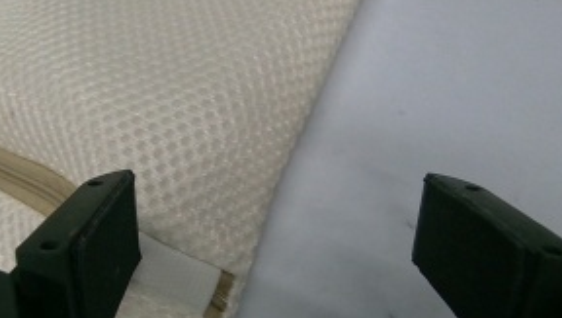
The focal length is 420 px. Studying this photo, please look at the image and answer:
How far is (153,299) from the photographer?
9.5cm

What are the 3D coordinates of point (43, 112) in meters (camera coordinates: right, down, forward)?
(-0.070, -0.014, 0.119)

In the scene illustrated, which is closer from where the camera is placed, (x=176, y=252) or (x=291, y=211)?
(x=176, y=252)

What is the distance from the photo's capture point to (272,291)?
127 millimetres

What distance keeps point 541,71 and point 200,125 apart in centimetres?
12.0

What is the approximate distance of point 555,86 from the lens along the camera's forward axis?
154 mm

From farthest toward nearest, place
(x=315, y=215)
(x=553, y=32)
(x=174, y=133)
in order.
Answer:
(x=553, y=32)
(x=315, y=215)
(x=174, y=133)

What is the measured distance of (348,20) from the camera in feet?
0.533

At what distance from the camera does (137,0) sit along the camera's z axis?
0.504ft

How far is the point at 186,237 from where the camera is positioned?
0.103m

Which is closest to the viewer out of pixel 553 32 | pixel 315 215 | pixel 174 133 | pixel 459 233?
pixel 459 233

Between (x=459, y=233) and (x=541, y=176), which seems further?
(x=541, y=176)

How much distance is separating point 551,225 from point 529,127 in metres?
0.033

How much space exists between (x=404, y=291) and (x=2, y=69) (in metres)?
0.150

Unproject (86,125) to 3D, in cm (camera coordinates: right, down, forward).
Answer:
(-5.4, -0.9, 11.3)

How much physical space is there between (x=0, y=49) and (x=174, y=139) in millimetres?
87

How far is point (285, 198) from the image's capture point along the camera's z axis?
139 millimetres

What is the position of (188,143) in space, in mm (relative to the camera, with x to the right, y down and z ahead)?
(-24, -4, 110)

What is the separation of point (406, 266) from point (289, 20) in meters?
0.089

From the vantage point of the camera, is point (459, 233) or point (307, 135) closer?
point (459, 233)

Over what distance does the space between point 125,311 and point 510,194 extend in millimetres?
118

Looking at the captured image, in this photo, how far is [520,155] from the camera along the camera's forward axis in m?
0.143

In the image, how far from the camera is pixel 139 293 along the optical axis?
9.5cm
